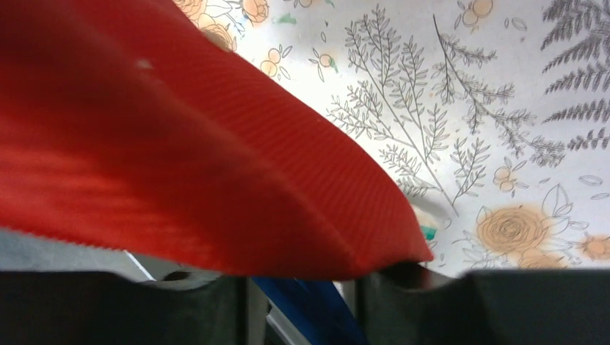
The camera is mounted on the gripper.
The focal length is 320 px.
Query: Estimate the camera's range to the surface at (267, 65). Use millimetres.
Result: 227 millimetres
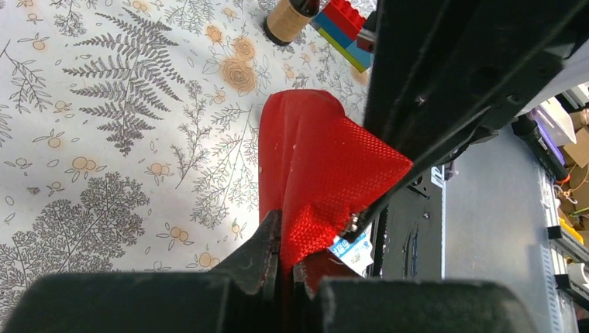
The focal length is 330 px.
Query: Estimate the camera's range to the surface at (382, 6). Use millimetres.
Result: 101 millimetres
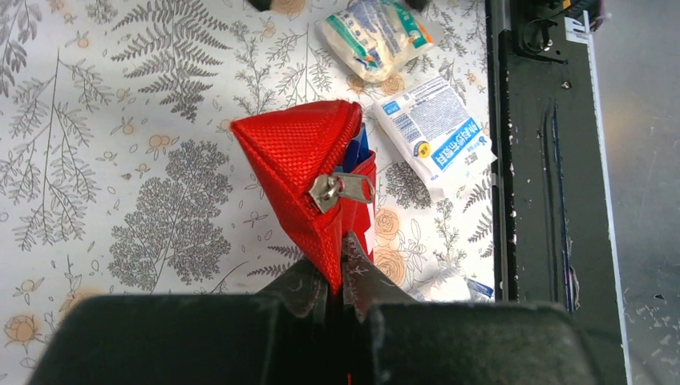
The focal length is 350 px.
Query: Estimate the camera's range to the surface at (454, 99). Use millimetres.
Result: 351 millimetres
